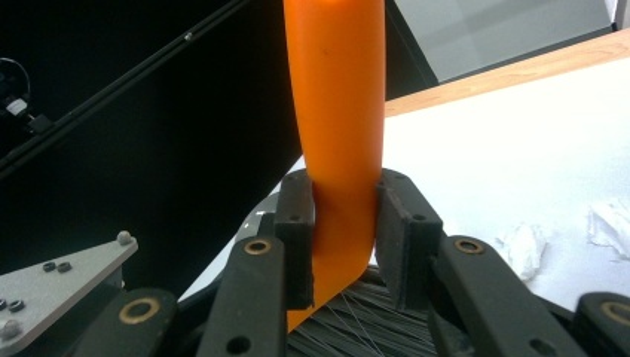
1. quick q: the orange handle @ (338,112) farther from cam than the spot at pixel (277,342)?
Yes
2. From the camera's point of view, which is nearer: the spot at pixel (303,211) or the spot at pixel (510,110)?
spot at pixel (303,211)
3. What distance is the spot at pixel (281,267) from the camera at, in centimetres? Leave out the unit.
6.5
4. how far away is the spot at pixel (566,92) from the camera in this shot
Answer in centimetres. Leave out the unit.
30.3
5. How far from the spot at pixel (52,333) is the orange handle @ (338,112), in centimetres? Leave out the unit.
12.5
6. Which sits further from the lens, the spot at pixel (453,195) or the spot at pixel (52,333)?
spot at pixel (453,195)
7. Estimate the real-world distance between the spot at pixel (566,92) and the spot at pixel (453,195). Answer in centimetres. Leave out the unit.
14.6
